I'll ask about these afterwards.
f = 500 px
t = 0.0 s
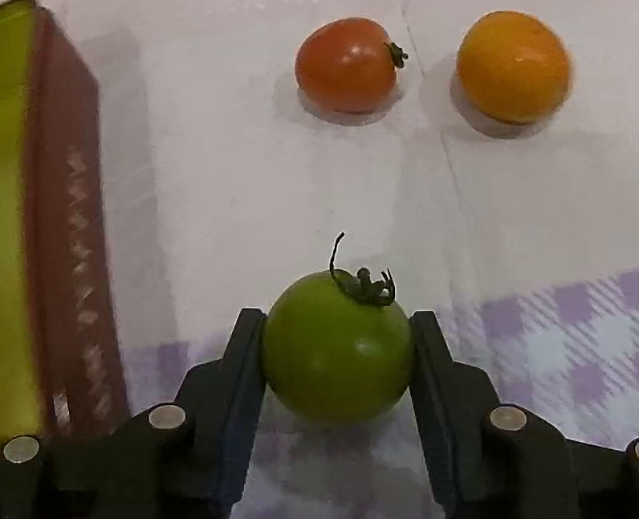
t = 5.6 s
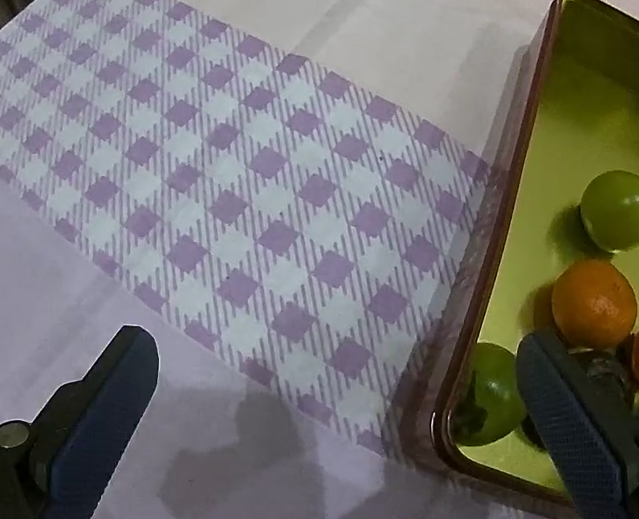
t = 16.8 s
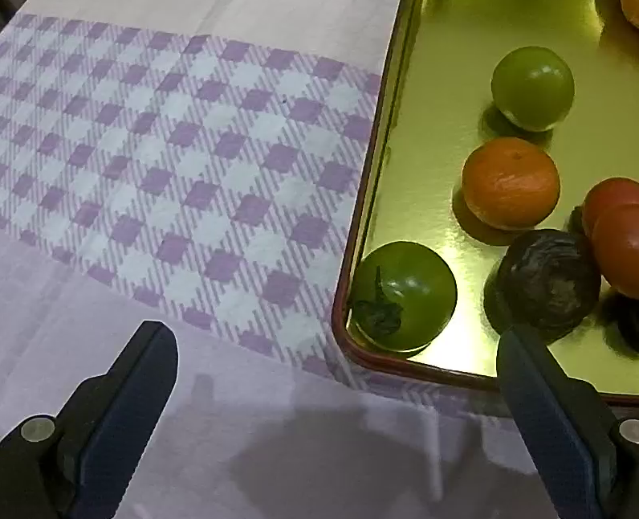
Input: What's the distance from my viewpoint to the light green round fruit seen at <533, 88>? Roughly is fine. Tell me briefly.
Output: The light green round fruit seen at <533, 88> sits about 177 mm away.
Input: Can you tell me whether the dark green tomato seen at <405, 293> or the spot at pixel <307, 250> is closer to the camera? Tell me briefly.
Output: The dark green tomato seen at <405, 293> is closer.
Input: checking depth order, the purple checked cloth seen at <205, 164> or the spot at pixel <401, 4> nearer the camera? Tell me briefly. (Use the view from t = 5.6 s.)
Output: It looks like the purple checked cloth seen at <205, 164> is nearer.
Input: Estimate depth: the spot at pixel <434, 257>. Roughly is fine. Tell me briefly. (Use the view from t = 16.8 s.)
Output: Close to 159 mm.
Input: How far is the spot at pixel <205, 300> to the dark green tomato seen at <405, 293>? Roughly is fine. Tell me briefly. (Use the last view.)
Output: Roughly 83 mm in a straight line.
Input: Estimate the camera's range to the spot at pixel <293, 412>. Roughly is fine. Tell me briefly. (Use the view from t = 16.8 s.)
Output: 176 mm.
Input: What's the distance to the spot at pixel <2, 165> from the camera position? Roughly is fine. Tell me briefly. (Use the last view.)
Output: Maybe 230 mm.
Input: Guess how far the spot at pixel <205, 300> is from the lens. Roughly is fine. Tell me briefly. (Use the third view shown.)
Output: It's about 193 mm away.
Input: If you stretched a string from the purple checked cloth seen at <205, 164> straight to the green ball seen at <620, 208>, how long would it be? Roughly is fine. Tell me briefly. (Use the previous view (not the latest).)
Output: Looks like 181 mm.
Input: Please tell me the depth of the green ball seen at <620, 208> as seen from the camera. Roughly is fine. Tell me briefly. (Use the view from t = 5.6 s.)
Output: Somewhere near 181 mm.
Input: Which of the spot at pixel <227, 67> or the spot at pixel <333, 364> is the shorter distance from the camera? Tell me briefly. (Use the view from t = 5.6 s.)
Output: I'd say the spot at pixel <333, 364>.
